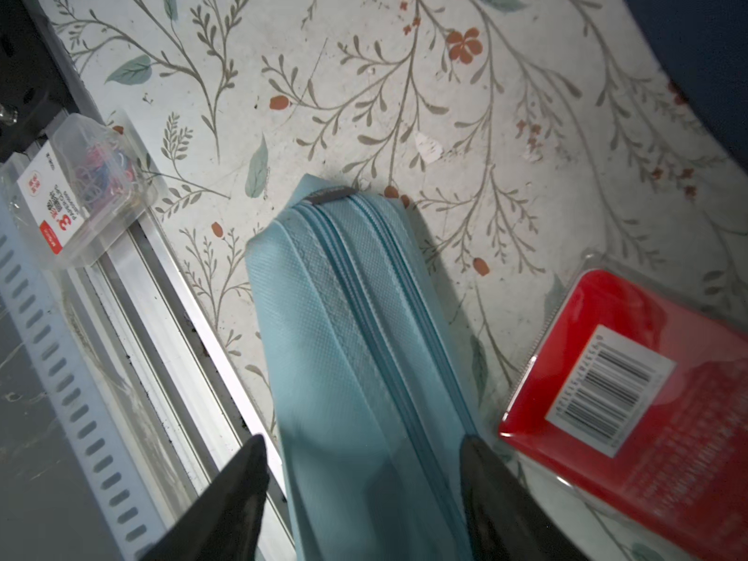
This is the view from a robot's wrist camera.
Checking the bag at (374, 413) against the red packet, the farther from the camera turns out to be the red packet.
The actual length of the barcode label is close to 4.2 cm.
From the look of it, the barcode label is 12.1 cm from the camera.
